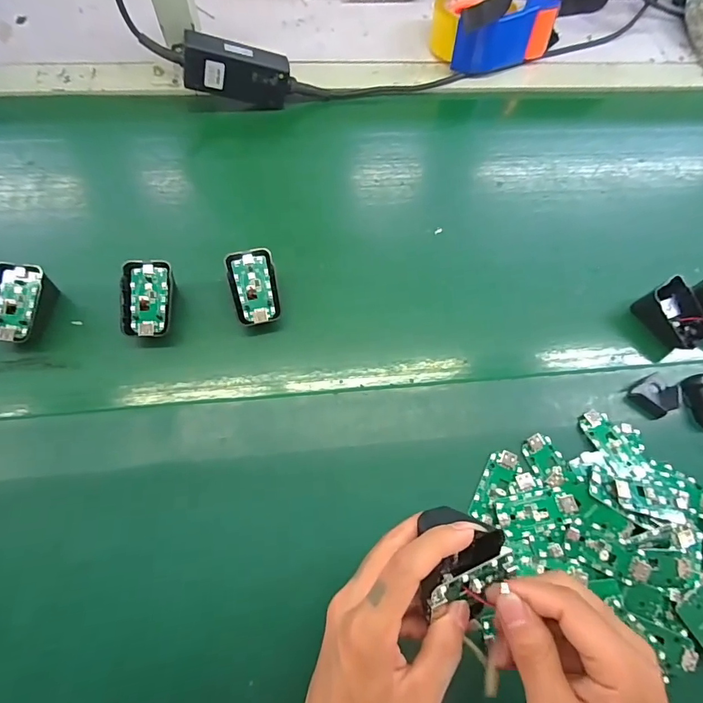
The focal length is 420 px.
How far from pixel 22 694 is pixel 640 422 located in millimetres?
527

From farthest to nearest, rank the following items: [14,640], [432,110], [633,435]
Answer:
1. [432,110]
2. [633,435]
3. [14,640]

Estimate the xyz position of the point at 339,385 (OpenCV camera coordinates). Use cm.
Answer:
(-1.1, 3.2, 39.3)

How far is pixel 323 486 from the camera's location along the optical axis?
0.353 m

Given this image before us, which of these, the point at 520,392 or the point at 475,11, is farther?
the point at 475,11

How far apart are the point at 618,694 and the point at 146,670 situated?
0.302m

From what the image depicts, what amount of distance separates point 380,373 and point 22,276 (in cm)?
33.8

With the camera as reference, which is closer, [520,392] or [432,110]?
[520,392]

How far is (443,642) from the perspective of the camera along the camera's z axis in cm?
23.1

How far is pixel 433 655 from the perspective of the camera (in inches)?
8.95

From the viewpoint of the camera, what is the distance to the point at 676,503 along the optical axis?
0.347 meters

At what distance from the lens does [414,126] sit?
1.812 ft

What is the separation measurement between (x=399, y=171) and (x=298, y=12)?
327 mm

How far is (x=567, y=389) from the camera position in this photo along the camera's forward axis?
1.289 ft

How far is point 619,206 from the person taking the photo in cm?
50.1

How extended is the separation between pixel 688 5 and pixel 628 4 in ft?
0.266

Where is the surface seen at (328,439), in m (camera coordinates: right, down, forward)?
(-0.020, 0.076, 0.362)

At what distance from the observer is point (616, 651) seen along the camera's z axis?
20.5 centimetres

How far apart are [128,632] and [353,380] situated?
25.9cm

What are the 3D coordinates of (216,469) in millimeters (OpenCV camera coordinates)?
(-114, 99, 356)

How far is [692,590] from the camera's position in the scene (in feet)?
1.069

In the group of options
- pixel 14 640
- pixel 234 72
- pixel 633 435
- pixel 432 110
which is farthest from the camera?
pixel 432 110
